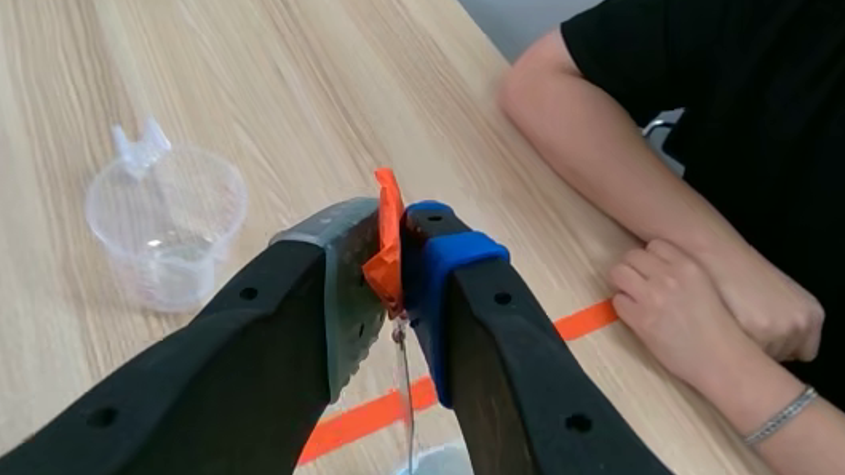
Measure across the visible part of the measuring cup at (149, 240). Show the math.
Real size ≈ 10.3 cm
Edge pixels: (127, 293), (190, 146)
Size in pixels = √((190 - 127)² + (293 - 146)²) = 160 px
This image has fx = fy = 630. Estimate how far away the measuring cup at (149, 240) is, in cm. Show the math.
Distance from the camera = focal length × real size / size in pixels = 630 × 10.3 / 160 = 40.6 cm
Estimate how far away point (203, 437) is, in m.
0.07
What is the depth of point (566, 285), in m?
0.54
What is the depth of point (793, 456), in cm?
45.0
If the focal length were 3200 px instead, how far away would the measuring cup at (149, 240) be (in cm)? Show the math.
Distance from the camera = focal length × real size / size in pixels = 3200 × 10.3 / 160 = 206.0 cm
